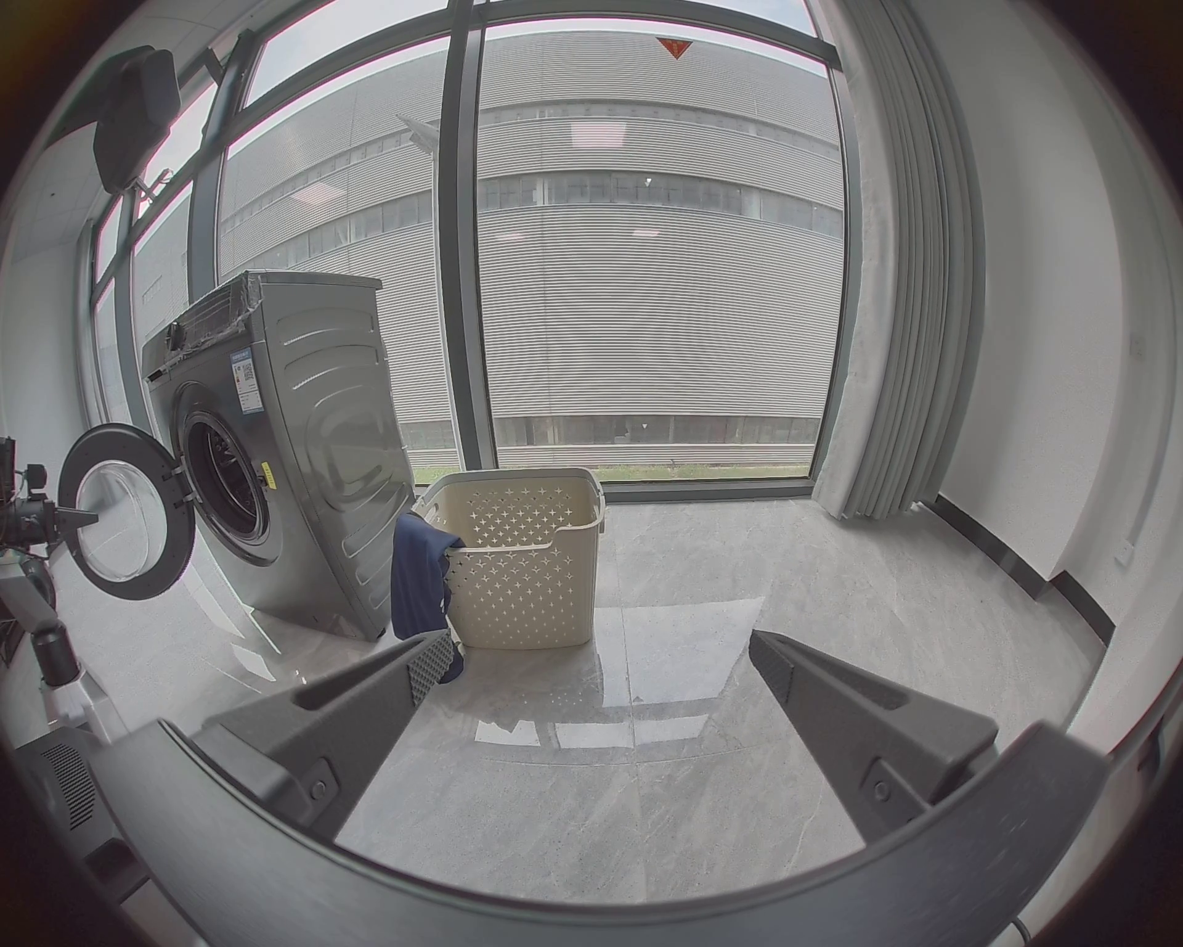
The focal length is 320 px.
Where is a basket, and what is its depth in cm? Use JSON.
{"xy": [524, 570], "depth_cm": 55.5}
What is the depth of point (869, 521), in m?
1.067
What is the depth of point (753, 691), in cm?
54.7
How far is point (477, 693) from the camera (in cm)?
56.3
